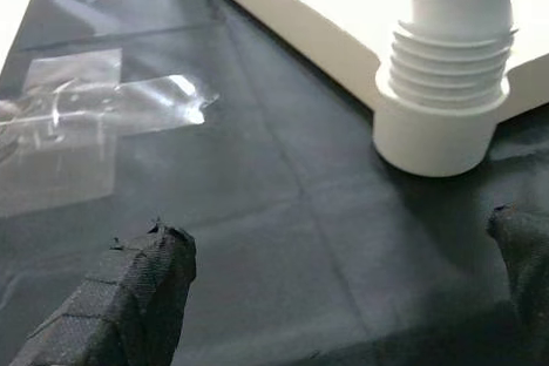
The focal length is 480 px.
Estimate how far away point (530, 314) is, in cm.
8.7
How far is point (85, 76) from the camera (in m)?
0.279
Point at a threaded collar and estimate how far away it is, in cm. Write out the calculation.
Location: (452, 58)
Opposite edges: (385, 62), (503, 73)
Size in the image = √((503 - 385)² + (73 - 62)²) = 119 px
Actual size ≈ 4.7 cm
Distance = focal length × actual size / size in the image = 480 × 4.7 / 119 = 19.0 cm
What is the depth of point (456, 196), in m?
0.196
